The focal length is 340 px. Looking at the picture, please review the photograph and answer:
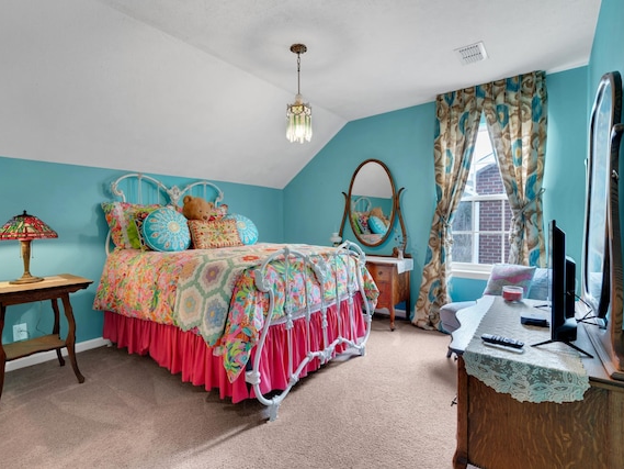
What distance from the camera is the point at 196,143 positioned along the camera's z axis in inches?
142

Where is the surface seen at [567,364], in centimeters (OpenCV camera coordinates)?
(89, 45, 121)

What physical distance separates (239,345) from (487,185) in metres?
3.13

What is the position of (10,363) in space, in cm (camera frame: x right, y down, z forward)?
(-236, 101, 261)

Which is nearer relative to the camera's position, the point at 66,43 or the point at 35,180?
the point at 66,43

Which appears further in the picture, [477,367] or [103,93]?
[103,93]

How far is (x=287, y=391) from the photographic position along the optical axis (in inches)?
84.7

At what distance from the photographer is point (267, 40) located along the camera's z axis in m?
2.54

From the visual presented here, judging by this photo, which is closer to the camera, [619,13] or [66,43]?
[619,13]

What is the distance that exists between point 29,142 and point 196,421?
2.48 m

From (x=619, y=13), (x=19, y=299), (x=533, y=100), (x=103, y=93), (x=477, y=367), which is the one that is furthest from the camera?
(x=533, y=100)

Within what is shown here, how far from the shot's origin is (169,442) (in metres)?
1.79

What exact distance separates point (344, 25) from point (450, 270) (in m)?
2.57

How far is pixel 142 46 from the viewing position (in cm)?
247

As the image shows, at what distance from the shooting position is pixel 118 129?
299 cm

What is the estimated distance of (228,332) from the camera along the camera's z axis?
6.44 feet

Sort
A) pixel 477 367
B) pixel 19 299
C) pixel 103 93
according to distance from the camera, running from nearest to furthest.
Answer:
pixel 477 367 → pixel 19 299 → pixel 103 93

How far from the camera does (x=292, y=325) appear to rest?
2.27 meters

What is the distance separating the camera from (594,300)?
58.5 inches

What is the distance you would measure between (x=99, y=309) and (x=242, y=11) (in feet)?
8.73

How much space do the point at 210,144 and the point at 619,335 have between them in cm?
359

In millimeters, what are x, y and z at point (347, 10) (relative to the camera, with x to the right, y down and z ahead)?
(222, -1431, 2191)

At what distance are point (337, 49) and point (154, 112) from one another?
1695 millimetres
